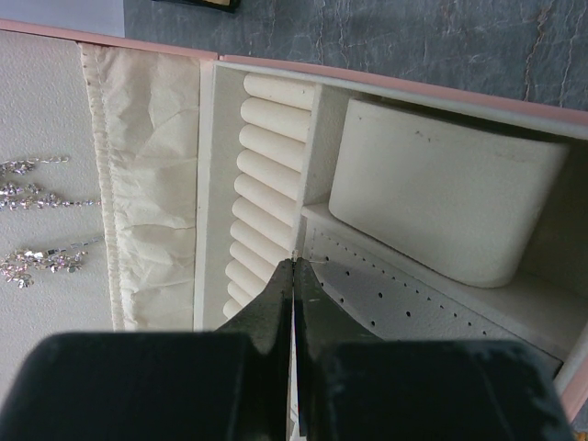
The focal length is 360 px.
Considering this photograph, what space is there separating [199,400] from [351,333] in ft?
0.177

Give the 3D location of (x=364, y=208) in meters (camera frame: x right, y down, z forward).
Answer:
(0.023, -0.005, 0.126)

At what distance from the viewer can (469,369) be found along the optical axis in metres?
0.032

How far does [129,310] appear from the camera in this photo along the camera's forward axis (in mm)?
217

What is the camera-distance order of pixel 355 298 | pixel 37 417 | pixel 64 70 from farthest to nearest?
pixel 64 70 > pixel 355 298 > pixel 37 417

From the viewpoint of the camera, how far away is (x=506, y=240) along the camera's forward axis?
99 millimetres

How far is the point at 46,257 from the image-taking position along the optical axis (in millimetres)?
180

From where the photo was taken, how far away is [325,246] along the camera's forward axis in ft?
0.480

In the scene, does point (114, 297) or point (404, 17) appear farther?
point (114, 297)

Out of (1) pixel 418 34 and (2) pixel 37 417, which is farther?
(1) pixel 418 34

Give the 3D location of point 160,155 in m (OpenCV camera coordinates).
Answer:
(-0.074, -0.035, 0.190)

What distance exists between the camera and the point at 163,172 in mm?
193

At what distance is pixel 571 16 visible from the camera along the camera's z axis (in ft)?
0.441

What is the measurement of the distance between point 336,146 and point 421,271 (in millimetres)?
59

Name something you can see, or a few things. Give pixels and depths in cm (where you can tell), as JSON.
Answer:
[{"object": "perforated panel", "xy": [404, 294], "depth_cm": 12.0}, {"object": "ring rolls", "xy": [267, 175]}]

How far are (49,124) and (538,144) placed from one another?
19.2 cm

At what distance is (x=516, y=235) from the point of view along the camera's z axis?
0.322ft

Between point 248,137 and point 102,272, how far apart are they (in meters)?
0.114
